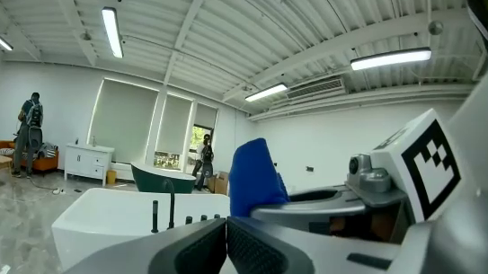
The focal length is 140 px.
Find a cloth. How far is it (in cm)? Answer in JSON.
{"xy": [254, 176], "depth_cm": 13.2}
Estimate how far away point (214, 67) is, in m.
2.49
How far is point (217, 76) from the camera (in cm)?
300.4
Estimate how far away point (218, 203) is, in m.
1.33
